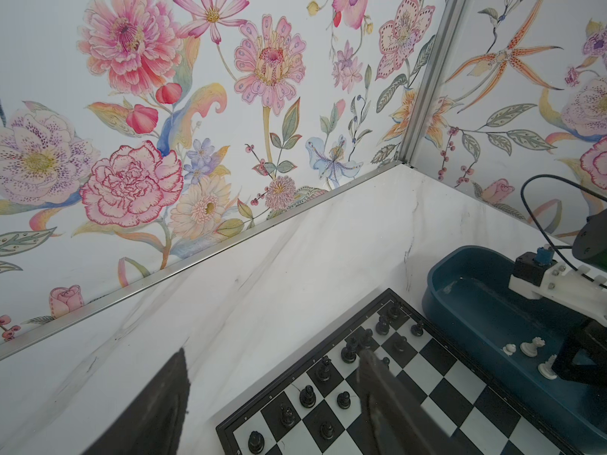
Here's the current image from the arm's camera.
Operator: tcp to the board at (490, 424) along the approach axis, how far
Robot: ~4.0 in.
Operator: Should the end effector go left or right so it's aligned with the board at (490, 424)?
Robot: Right.
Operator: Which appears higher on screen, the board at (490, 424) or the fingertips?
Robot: The fingertips.
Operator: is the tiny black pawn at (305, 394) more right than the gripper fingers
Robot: Yes.
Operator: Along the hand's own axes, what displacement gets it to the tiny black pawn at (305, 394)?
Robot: 1.7 in to the right, 9.0 in down, 5.0 in forward.
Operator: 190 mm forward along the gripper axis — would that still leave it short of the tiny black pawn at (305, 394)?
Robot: No.
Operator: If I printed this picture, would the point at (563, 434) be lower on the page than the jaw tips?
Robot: Yes.
